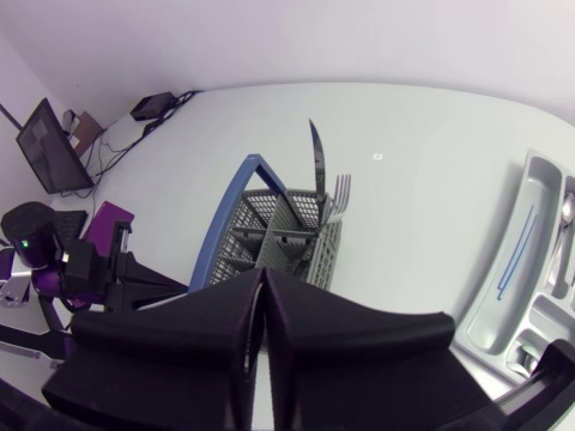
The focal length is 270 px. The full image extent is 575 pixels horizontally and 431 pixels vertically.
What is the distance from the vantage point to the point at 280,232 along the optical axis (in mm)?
370

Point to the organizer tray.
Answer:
[538, 169]

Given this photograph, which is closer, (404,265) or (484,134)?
(404,265)

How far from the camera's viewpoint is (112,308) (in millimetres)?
241

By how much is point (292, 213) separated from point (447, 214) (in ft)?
0.869

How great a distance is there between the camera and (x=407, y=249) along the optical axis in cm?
40.4

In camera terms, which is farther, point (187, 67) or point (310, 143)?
point (187, 67)

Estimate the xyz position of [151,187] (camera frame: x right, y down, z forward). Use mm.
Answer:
(-405, -82, 740)

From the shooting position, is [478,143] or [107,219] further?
[107,219]

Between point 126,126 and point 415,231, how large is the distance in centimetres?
132.2

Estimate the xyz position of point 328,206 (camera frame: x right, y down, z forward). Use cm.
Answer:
(5.5, -1.2, 36.1)

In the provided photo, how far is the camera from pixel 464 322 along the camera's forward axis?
0.285 m

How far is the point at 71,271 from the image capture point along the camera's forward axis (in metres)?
0.195

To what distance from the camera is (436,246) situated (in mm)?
388

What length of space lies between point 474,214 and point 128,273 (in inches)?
20.25

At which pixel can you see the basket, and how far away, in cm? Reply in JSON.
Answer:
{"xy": [278, 234], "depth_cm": 37.5}

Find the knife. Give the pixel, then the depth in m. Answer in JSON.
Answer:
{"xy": [316, 149], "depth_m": 0.319}

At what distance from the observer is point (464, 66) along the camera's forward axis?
482 mm

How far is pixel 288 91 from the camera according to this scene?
0.750 meters

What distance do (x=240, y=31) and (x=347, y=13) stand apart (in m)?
0.336
